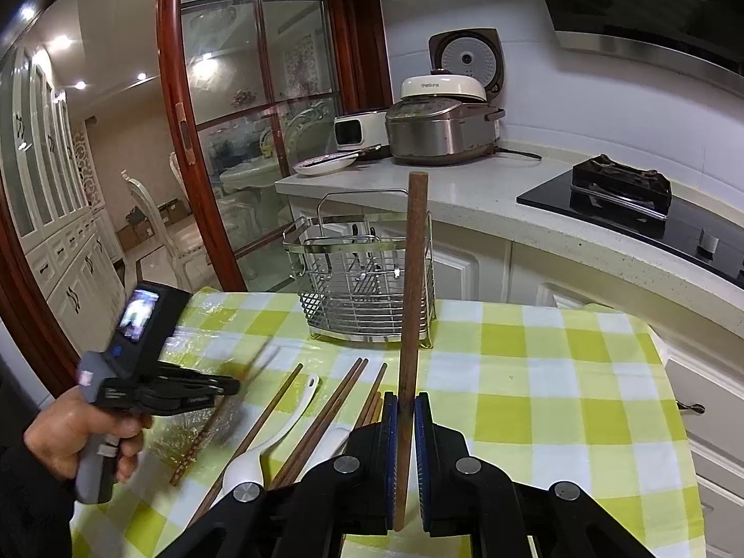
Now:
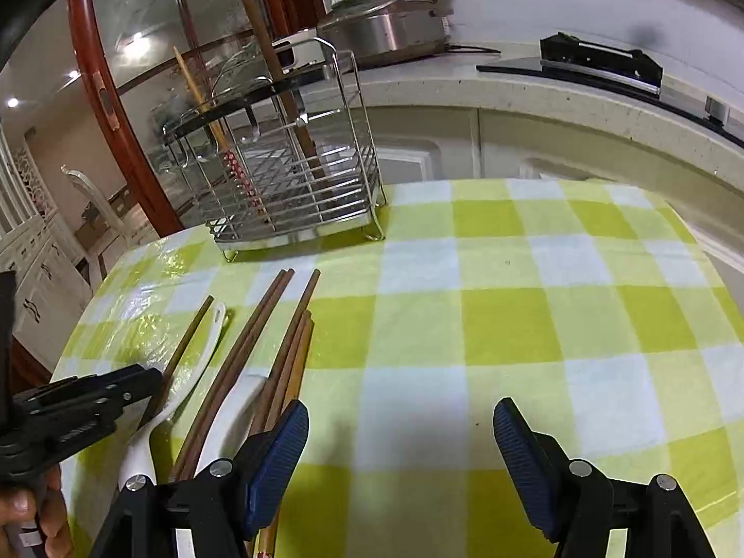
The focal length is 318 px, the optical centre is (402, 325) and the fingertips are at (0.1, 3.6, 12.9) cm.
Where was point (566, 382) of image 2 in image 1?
[531, 456]
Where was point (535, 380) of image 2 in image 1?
[512, 453]
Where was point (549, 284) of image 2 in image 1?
[534, 395]
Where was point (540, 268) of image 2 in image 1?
[531, 383]
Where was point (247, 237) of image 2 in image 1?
[336, 329]
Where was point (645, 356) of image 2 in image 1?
[588, 446]
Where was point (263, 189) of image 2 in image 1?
[357, 304]
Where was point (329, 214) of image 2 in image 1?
[399, 330]
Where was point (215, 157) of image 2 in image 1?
[330, 277]
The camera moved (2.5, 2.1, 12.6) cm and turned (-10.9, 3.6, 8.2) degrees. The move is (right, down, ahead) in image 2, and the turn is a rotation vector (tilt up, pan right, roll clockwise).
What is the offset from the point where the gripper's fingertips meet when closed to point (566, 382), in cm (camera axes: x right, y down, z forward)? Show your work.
In image 1: (531, 456)
Lens distortion: too large to triangulate
Depth by eye ~ 15.3 cm
Right of the camera ~ 8.8 cm
Down from the camera ~ 3.1 cm
Offset = (right, down, depth) - fingertips = (8.8, 3.1, 15.3) - (0.1, 3.6, 12.9) = (8.7, -0.5, 2.4) cm
Would the fingertips close on that exact spot? no
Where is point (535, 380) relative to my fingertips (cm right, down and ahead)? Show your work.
In image 1: (512, 453)
Lens distortion: too large to triangulate
Depth by eye ~ 15.7 cm
Right of the camera ~ 7.1 cm
Down from the camera ~ 2.9 cm
Offset = (right, down, depth) - fingertips = (7.1, 2.9, 15.7) - (0.1, 3.6, 12.9) = (7.0, -0.7, 2.8) cm
Would the fingertips close on that exact spot? no
